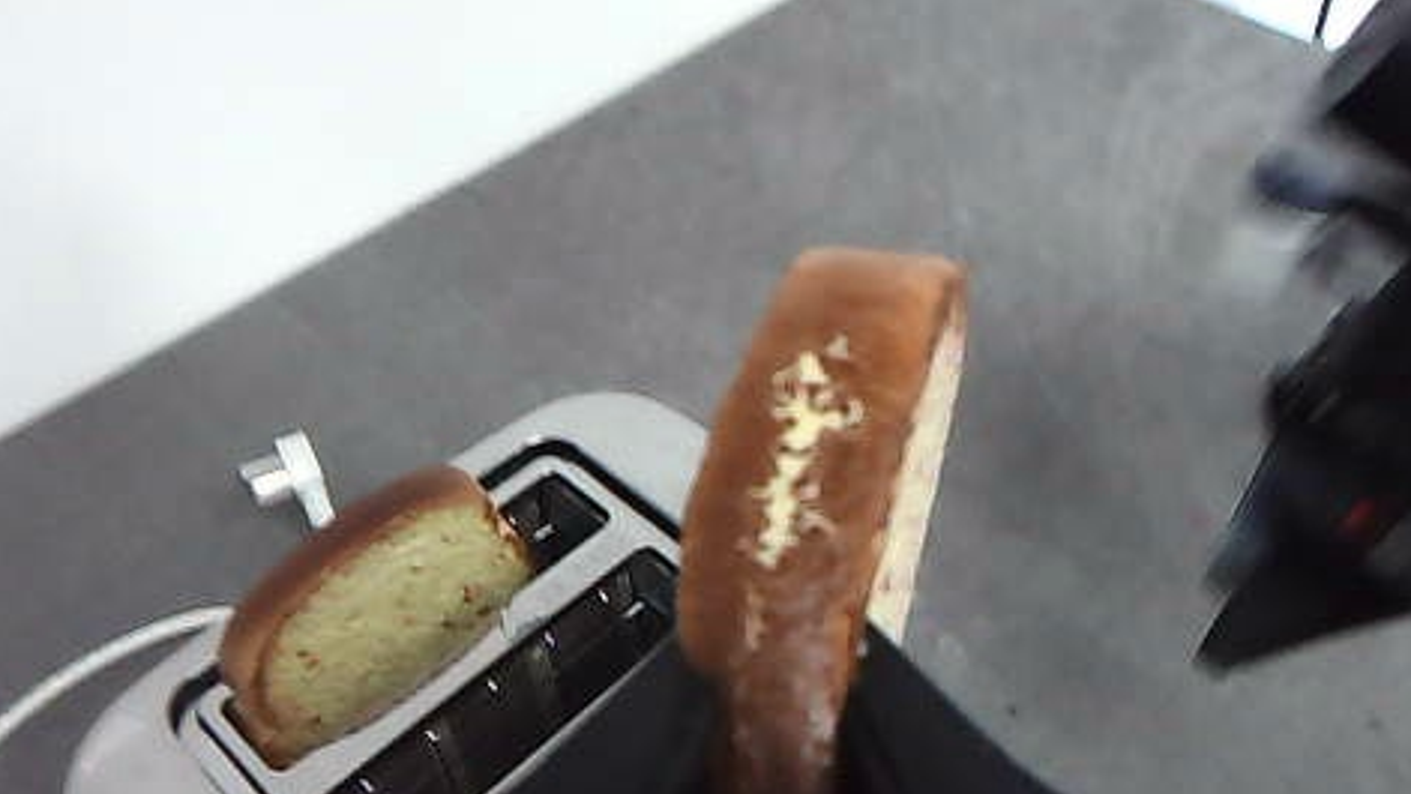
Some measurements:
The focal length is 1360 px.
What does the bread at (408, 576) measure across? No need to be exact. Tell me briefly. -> About 0.06 m.
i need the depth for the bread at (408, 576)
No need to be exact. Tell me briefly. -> Maybe 0.46 m.
